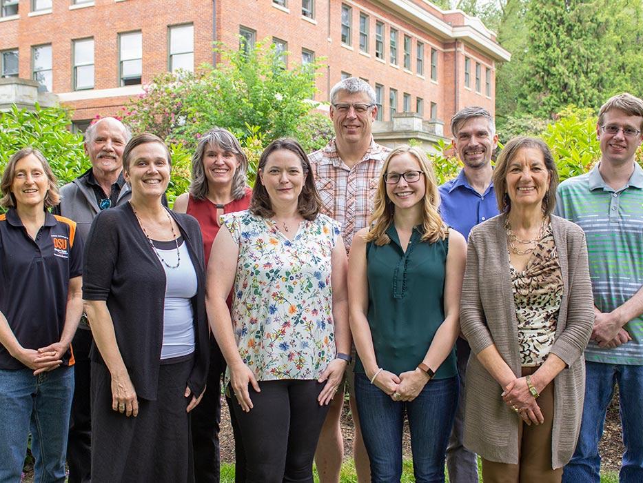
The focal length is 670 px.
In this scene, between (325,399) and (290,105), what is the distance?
1519 cm

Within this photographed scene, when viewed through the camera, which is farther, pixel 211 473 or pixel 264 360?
pixel 211 473

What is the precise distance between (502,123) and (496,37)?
6.32m

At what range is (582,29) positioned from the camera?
131 feet

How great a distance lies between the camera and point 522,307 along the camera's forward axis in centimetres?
338

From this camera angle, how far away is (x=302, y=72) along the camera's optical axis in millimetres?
19512

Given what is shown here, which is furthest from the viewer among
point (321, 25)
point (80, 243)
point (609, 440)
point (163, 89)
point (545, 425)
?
point (321, 25)

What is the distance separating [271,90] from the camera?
18037 millimetres

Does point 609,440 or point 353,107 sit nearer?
point 353,107

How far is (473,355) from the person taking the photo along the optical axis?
355cm

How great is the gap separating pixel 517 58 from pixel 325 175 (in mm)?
47107

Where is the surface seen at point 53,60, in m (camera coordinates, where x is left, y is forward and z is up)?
(10.93, 27.07, 7.38)

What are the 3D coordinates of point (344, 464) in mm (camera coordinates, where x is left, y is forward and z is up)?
(-177, 5185, -1735)

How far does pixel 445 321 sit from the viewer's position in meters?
3.52

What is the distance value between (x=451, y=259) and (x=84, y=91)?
25.5 meters

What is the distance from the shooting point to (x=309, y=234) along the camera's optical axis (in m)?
3.64

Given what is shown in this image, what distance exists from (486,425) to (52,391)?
245 centimetres

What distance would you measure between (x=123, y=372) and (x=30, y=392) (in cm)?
88

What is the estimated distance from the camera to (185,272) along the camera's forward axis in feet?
11.3

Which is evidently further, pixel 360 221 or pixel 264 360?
pixel 360 221

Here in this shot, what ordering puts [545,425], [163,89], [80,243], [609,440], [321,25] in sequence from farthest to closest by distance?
[321,25] → [163,89] → [609,440] → [80,243] → [545,425]

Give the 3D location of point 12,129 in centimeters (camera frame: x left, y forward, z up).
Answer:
(263, 565, 95)

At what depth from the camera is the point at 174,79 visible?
2140 cm
